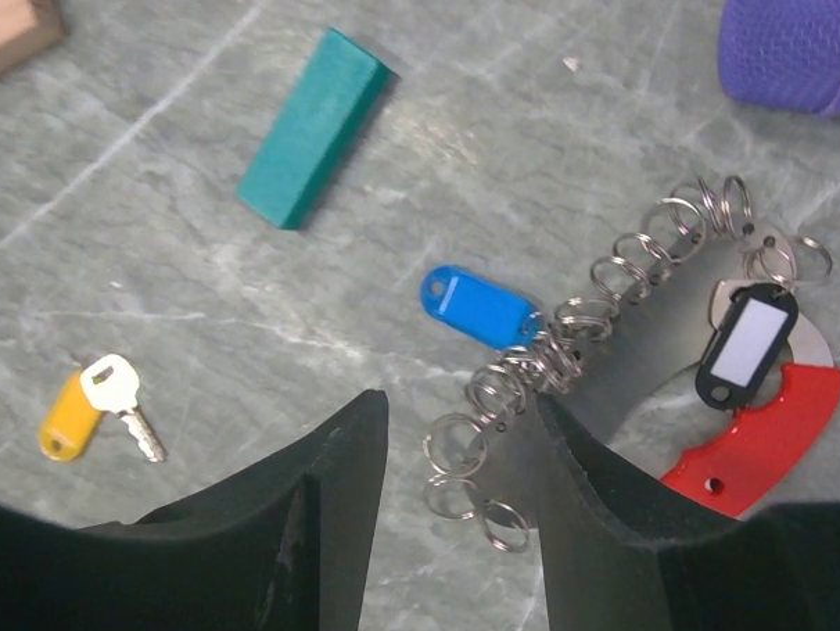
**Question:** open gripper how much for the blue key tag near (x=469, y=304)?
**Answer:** 2.1 cm.

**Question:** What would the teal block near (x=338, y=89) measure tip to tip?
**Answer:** 7.4 cm.

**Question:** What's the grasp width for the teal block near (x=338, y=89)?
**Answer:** 2.8 cm.

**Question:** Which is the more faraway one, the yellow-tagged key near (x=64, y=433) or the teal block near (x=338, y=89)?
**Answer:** The yellow-tagged key.

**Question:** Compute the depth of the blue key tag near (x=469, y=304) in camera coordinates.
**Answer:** 23.2 cm.

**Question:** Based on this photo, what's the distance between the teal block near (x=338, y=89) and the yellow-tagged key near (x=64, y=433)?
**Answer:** 20.7 cm.

